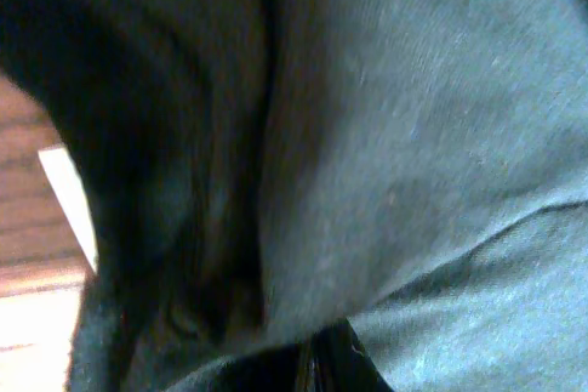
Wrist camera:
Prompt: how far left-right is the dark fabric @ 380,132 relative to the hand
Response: Right: 13 millimetres

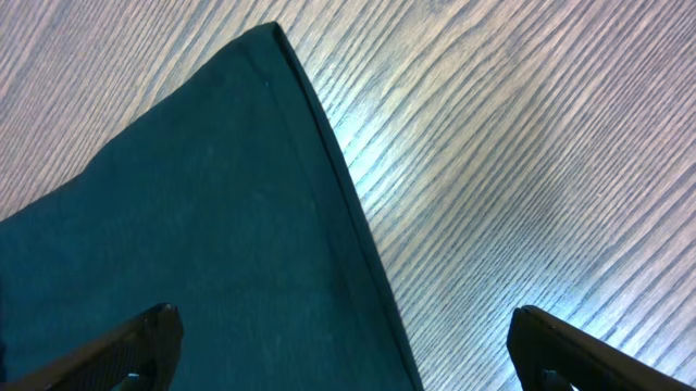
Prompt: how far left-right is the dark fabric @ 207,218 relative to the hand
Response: Left: 88 millimetres

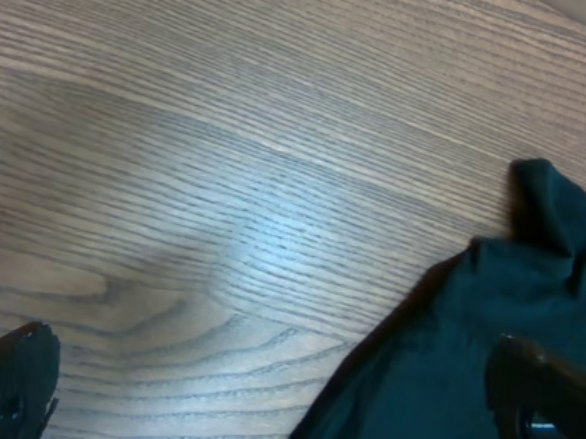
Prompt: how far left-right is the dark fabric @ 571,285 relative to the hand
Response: Right: 189 millimetres

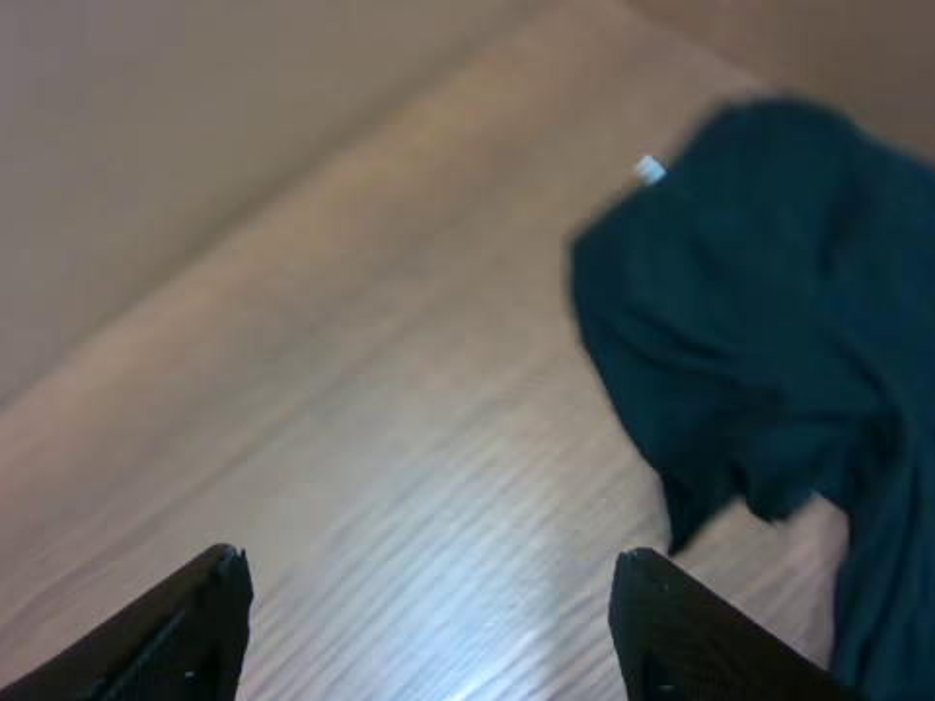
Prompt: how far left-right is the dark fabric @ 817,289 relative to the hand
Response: Right: 249 millimetres

